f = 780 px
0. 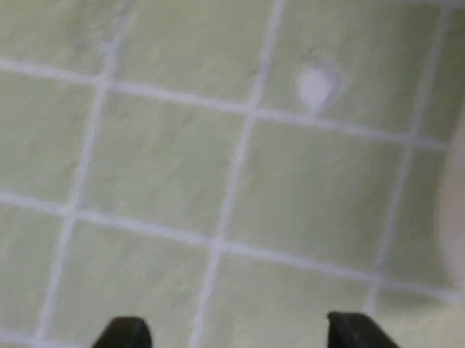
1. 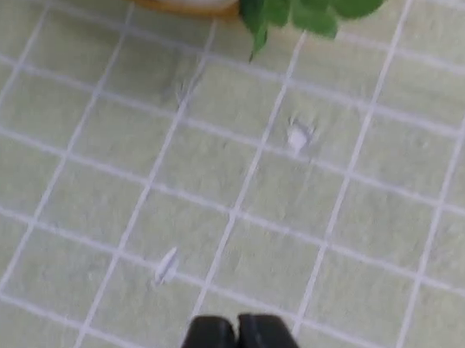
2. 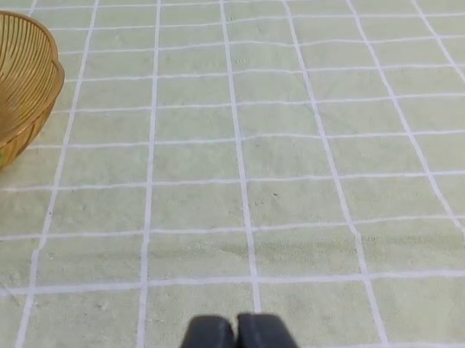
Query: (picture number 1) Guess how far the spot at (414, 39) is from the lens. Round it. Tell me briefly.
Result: Somewhere near 45 cm.
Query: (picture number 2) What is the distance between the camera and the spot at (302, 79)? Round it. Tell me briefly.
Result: Looks like 50 cm.
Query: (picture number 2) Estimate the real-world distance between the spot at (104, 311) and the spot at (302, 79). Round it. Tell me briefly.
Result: It's about 23 cm.
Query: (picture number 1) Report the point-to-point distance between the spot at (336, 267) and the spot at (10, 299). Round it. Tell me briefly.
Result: I get 17 cm.
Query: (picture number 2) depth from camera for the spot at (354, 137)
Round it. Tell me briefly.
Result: 45 cm or so.
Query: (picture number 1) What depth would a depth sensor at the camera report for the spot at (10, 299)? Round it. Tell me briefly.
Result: Roughly 39 cm from the viewpoint.
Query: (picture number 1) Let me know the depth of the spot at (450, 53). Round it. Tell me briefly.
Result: 44 cm or so.
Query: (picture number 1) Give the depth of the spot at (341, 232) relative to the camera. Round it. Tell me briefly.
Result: It's about 40 cm away.
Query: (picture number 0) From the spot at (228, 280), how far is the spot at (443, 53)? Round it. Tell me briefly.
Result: I'd say 9 cm.
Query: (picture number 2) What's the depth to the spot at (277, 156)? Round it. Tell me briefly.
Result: Its depth is about 43 cm.
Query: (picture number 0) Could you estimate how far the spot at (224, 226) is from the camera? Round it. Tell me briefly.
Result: The spot at (224, 226) sits about 24 cm away.
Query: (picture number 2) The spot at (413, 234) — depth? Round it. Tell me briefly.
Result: The depth is 37 cm.
